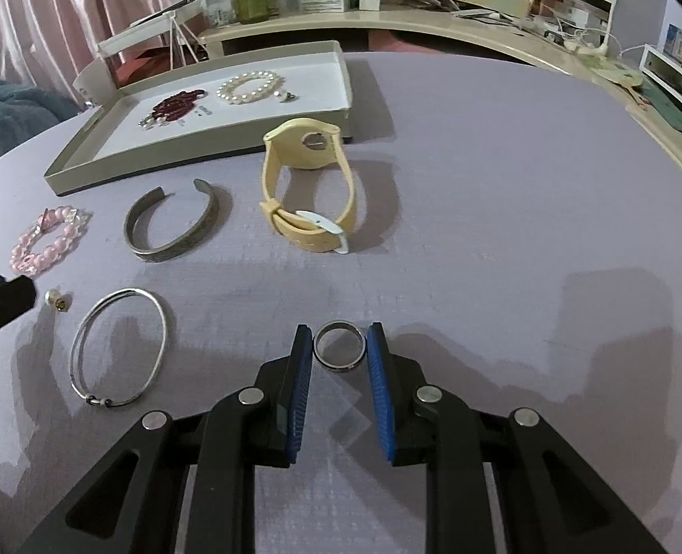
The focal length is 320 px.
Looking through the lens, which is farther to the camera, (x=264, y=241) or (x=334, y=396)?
(x=264, y=241)

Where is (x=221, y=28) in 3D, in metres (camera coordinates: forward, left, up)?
(0.535, 0.276, 0.560)

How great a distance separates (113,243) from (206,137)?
0.101 m

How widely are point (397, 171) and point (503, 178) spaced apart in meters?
0.076

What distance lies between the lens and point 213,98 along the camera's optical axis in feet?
0.934

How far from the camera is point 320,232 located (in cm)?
15.0

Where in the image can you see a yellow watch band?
(309,191)

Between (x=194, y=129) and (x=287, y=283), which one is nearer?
(x=287, y=283)

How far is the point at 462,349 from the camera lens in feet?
0.441

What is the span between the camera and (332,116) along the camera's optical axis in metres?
0.196

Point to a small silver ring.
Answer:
[339,345]

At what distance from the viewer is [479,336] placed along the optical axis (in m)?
0.137

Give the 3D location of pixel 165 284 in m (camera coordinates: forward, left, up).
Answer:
(0.161, 0.098, -0.006)

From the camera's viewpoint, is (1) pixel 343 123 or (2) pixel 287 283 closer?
(2) pixel 287 283

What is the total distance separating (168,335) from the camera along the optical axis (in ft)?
0.473

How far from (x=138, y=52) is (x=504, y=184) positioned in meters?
1.078

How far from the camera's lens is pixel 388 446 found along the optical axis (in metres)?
0.072

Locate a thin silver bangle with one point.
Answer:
(119,347)

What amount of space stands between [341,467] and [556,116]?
359 mm

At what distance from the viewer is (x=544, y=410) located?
0.376 feet

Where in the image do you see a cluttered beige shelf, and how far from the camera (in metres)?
[393, 16], 0.538 metres
